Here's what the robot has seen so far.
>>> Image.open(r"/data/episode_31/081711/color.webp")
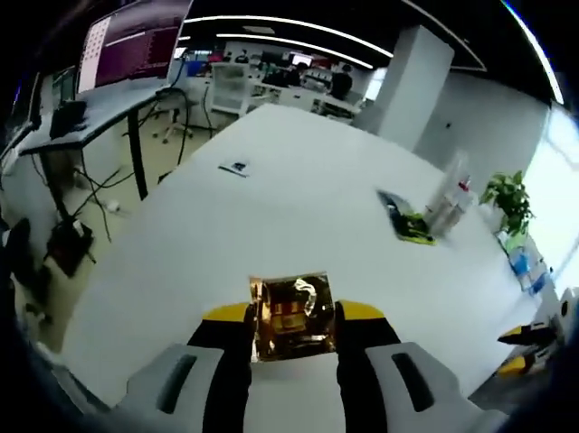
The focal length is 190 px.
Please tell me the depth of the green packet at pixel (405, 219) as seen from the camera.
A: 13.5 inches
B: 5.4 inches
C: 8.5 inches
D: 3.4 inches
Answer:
A
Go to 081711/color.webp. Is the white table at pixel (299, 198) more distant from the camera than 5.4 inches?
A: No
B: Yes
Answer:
B
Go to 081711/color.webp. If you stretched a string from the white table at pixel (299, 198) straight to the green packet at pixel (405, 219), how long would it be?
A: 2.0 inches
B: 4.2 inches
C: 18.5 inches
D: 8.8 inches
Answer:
D
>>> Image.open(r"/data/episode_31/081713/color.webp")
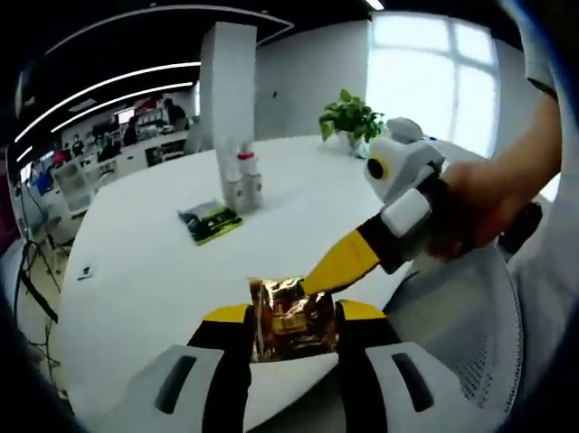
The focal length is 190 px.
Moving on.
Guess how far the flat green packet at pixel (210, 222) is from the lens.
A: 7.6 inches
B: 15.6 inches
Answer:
B
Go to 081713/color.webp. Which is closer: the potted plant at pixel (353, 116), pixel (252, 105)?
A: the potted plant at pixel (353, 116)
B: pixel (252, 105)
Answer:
A
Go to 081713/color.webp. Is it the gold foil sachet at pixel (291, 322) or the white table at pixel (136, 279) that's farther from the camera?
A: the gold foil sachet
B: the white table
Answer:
B
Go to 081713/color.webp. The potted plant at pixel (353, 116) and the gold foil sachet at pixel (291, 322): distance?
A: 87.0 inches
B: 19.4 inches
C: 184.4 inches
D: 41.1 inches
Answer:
D
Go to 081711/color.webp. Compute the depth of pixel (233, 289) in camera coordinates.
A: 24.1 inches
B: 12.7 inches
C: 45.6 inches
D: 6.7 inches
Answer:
D
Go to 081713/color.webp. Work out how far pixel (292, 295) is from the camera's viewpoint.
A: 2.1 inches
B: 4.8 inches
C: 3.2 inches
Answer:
B
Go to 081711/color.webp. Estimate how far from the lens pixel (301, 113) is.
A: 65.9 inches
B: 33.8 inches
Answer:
B
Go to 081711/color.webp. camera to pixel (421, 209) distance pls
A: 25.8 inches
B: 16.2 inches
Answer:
B
